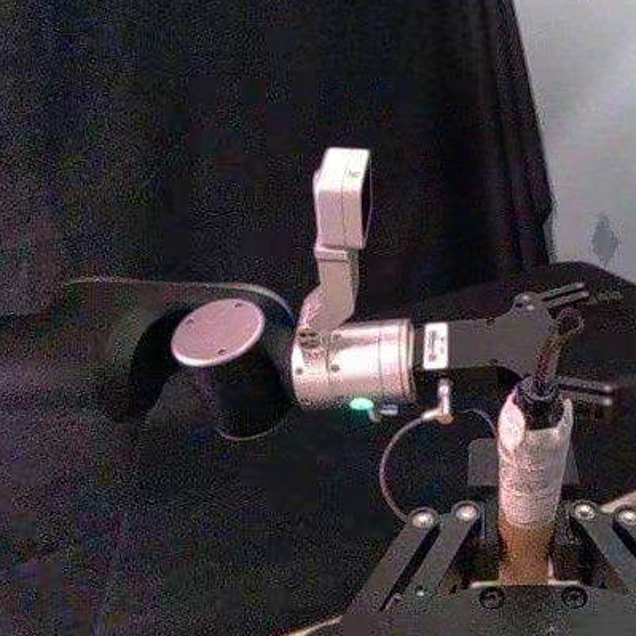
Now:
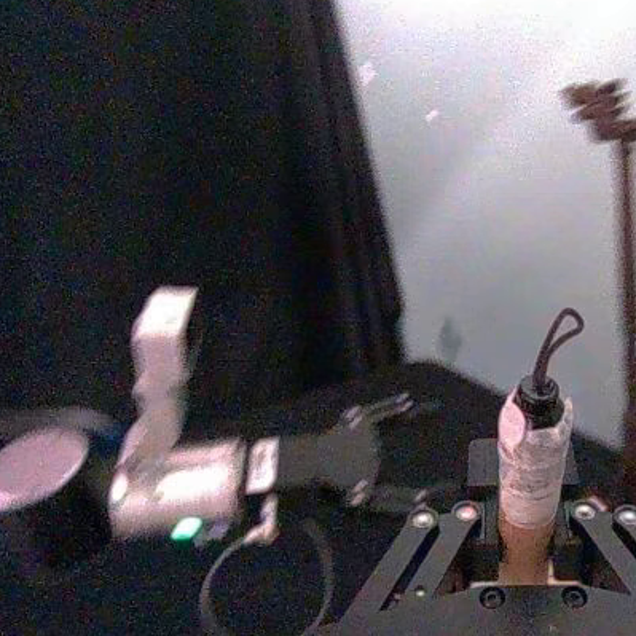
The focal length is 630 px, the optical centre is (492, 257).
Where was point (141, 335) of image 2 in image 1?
[318, 192]
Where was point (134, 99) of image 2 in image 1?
out of view
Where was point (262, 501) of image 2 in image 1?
[436, 382]
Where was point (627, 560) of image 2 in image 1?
on the gripper
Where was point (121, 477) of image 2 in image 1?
[301, 345]
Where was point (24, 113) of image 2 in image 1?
[187, 4]
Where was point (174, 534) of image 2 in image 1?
[352, 407]
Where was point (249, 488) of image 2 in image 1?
[424, 367]
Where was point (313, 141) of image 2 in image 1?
[461, 27]
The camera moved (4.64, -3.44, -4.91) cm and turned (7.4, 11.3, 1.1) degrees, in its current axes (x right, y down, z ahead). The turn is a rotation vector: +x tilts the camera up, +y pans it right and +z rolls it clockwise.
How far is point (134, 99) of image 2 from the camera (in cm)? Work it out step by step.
Match in image 1: out of view, so can't triangulate
Depth by eye ~ 87.9 cm
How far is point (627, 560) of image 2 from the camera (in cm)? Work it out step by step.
Match in image 1: it moves with the camera, so can't triangulate
Depth by eye ~ 11.7 cm
